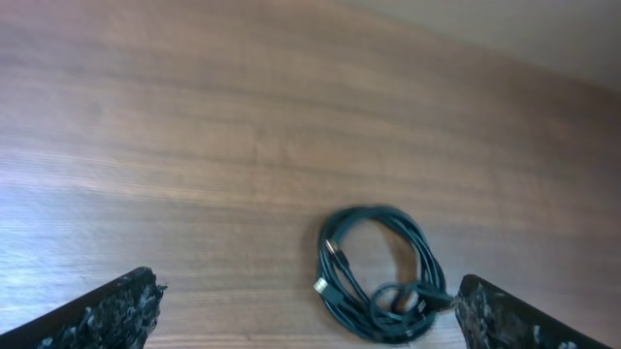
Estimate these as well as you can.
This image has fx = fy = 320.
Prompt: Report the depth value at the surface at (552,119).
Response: Somewhere near 630 mm.

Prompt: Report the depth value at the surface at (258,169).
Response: Somewhere near 353 mm.

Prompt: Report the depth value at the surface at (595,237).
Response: Somewhere near 516 mm.

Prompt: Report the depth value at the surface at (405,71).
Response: Somewhere near 526 mm.

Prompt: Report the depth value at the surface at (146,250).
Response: Somewhere near 279 mm.

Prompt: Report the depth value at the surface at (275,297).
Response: Somewhere near 301 mm.

